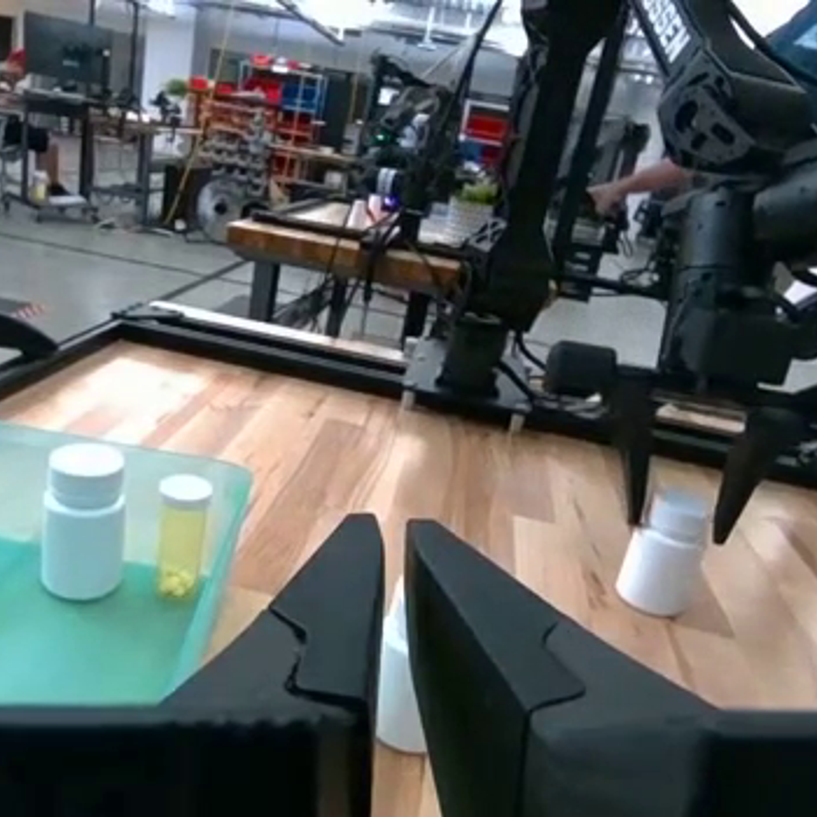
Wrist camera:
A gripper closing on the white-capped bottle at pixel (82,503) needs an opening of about 3.8 centimetres.
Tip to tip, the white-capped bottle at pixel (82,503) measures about 7.9 centimetres.
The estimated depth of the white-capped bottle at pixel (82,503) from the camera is 36.5 centimetres.
